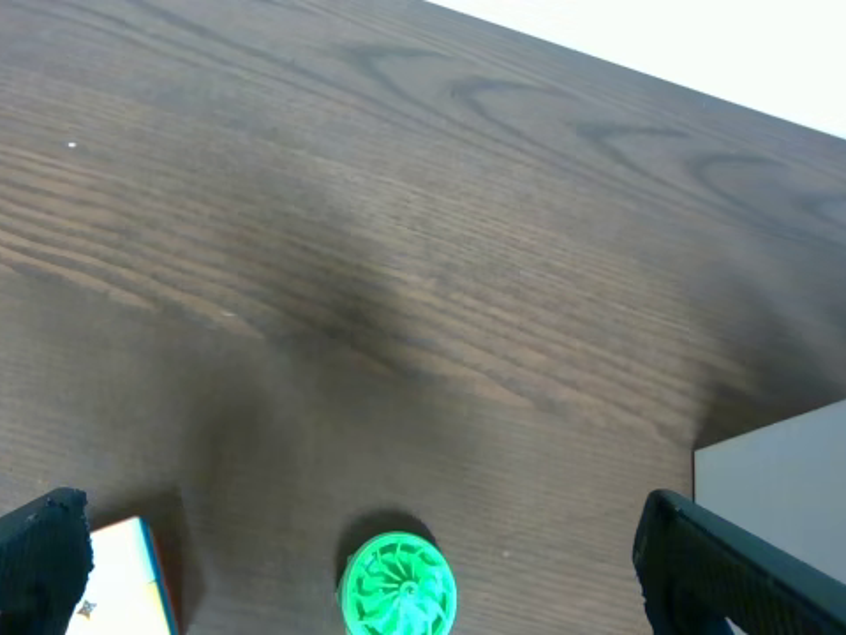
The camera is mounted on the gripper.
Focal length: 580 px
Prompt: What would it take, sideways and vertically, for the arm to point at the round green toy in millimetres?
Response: right by 20 and down by 143

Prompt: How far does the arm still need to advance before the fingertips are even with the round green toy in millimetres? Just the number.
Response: 103

